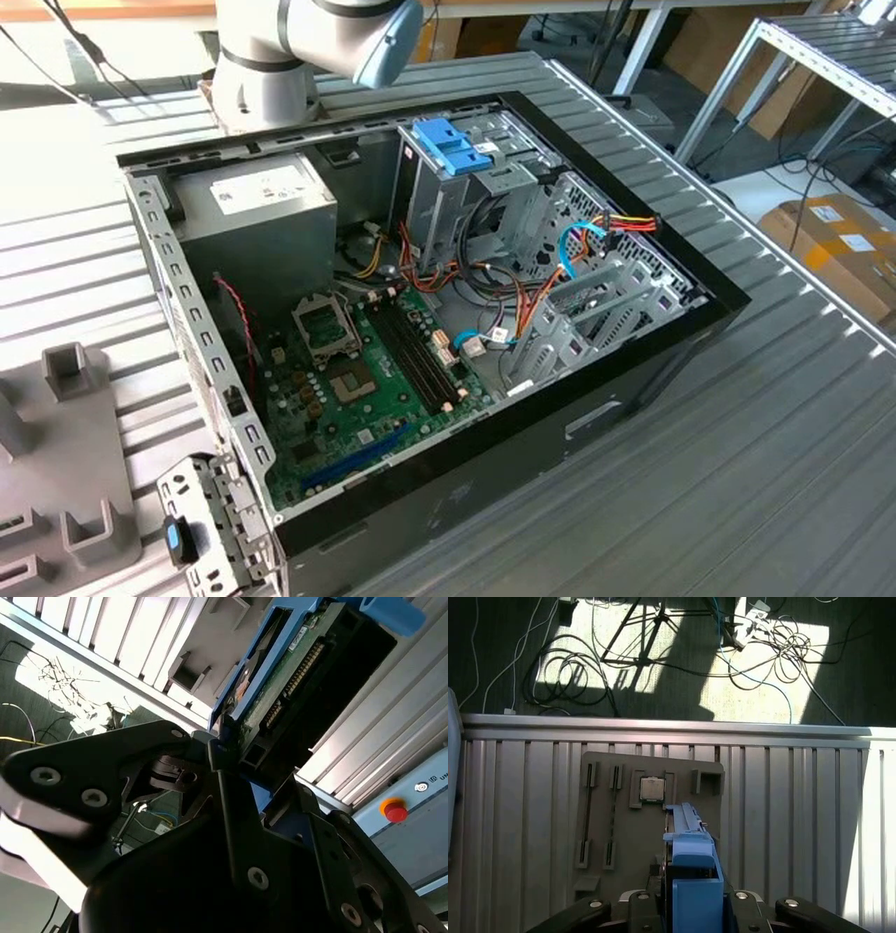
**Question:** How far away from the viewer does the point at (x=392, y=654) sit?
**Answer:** 13.8 in

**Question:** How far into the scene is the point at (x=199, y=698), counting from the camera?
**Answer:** 15.8 in

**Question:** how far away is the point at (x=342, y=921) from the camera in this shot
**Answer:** 2.7 in

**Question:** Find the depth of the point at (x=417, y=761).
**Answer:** 16.4 in

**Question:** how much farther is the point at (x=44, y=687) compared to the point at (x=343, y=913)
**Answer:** 50.4 in

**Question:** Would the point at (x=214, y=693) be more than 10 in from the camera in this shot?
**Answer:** yes

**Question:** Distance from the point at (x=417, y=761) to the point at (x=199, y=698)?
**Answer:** 13.5 in

